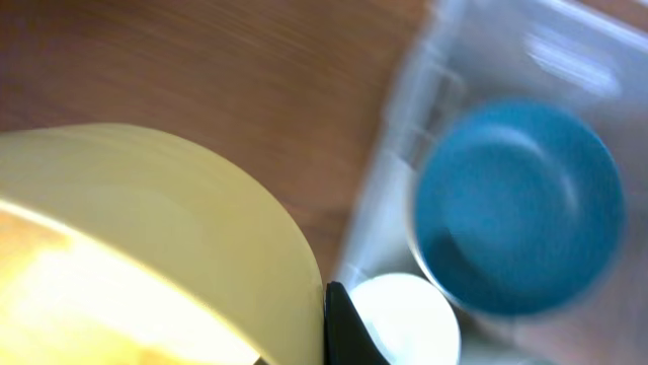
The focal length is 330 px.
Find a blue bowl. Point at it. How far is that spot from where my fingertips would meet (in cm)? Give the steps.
Where the fingertips would meet: pixel (321, 299), depth ~ 9.5 cm
Blue bowl: pixel (520, 216), depth ~ 34.8 cm
Ahead = object depth - fingertip depth = 34.8 - 9.5 = 25.3 cm
Right of the fingertips ~ 21.0 cm
Down from the fingertips ~ 0.2 cm
Distance = sqrt(ahead**2 + right**2 + down**2) = sqrt(25.3**2 + 21.0**2 + 0.2**2) = 32.9 cm
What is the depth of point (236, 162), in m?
0.343
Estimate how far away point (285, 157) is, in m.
0.349
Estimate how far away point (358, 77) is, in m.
0.361
